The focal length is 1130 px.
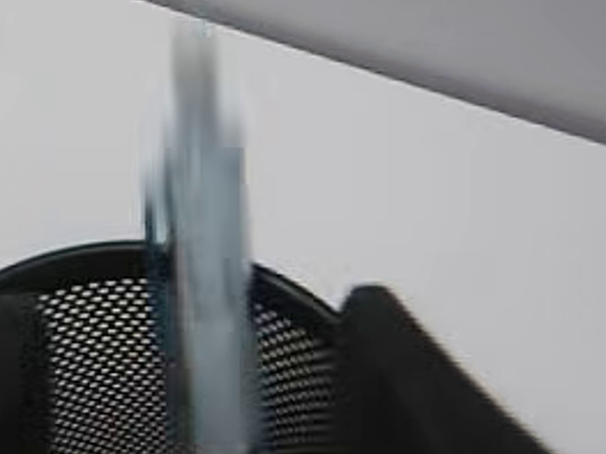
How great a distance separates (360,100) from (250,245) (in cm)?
5.7

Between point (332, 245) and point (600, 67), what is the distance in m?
0.08

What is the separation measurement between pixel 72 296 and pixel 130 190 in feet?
0.40

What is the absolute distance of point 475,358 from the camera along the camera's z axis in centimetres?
26.1

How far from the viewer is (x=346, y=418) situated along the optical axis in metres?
0.12

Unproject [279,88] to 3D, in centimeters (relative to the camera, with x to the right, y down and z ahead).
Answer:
(-0.6, -3.8, 30.9)

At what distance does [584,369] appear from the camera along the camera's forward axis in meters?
0.26

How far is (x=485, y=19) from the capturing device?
29.4 centimetres

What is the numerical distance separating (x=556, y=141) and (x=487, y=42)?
0.104ft

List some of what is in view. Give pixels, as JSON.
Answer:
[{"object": "blurred pen", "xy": [220, 418]}]

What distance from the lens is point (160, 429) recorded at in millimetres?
209

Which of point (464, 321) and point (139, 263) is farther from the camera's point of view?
point (464, 321)

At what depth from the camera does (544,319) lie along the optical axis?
268mm

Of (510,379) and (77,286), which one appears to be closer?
(77,286)

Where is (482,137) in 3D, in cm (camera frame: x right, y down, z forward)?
(4.7, -2.4, 30.2)

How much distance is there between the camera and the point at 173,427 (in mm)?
210

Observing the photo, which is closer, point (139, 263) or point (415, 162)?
point (139, 263)

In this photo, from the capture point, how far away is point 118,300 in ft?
0.56
